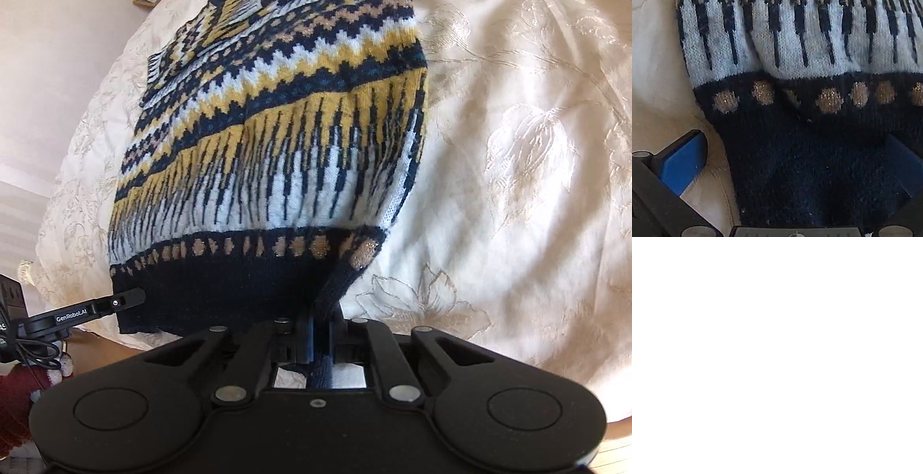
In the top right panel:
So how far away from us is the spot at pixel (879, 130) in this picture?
Roughly 14.5 centimetres.
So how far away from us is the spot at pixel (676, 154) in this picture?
Roughly 10.9 centimetres.
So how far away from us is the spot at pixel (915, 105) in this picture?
Roughly 14.8 centimetres.
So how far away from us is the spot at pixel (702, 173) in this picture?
Roughly 13.6 centimetres.
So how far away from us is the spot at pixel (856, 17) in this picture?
Roughly 14.4 centimetres.
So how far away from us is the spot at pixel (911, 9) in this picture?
Roughly 14.9 centimetres.
